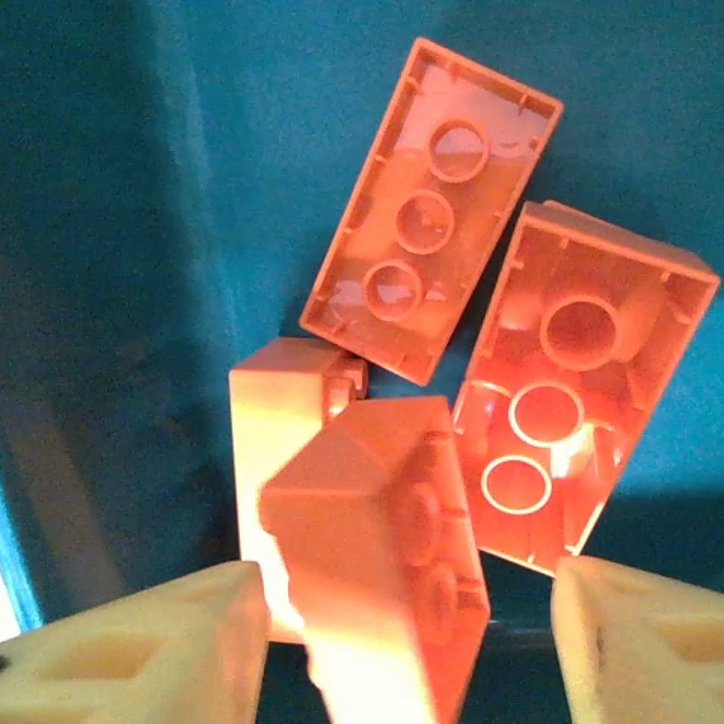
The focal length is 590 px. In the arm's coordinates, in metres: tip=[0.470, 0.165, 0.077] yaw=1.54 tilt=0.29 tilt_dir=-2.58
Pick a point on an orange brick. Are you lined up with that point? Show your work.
Orange brick: pixel (386, 558)
Spot straight below the gripper: (411, 585)
Error right in the image ≈ 0.000 m
Error up in the image ≈ 0.015 m
Image right, in the arm's axes = (cos(yaw), sin(yaw)) = (cos(1.54), sin(1.54)) = (0.031, 1.000)
Image up, in the arm's axes = (-sin(yaw), cos(yaw)) = (-1.000, 0.031)
Move = error right × image right + error up × image up = 0.000 × (0.031, 1.000) + 0.015 × (-1.000, 0.031) = (-0.015, 0.000) m
Goal = tip + move = (0.470, 0.165) + (-0.015, 0.000) = (0.455, 0.165) m
Distance to move = √((-0.015)² + 0.000²) = 0.015 m
Lined up (within 0.02 m)? 0.015 < 0.02, so yes
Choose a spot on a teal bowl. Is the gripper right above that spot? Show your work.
Teal bowl: pixel (98, 228)
Spot straight below the gripper: (411, 585)
Error right in the image ≈ -0.067 m
Error up in the image ≈ 0.058 m
Image right, in the arm's axes = (cos(yaw), sin(yaw)) = (cos(1.54), sin(1.54)) = (0.031, 1.000)
Image up, in the arm's axes = (-sin(yaw), cos(yaw)) = (-1.000, 0.031)
Move = error right × image right + error up × image up = -0.067 × (0.031, 1.000) + 0.058 × (-1.000, 0.031) = (-0.060, -0.065) m
Goal = tip + move = (0.470, 0.165) + (-0.060, -0.065) = (0.410, 0.100) m
Distance to move = √((-0.060)² + (-0.065)²) = 0.088 m
Lined up (within 0.02 m)? 0.088 ≥ 0.02, so no
